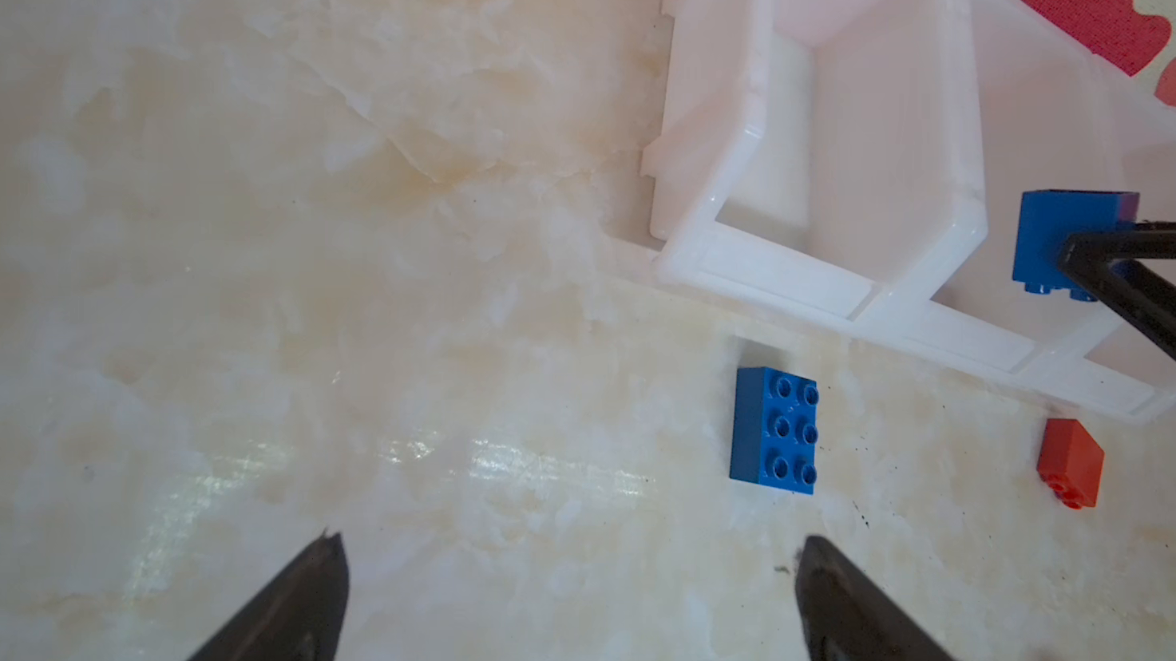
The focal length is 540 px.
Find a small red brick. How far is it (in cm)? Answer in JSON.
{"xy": [1069, 450], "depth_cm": 33.1}
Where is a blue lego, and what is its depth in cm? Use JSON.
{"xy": [776, 397], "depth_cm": 24.2}
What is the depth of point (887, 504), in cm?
28.2
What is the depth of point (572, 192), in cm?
24.6
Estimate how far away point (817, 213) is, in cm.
29.6
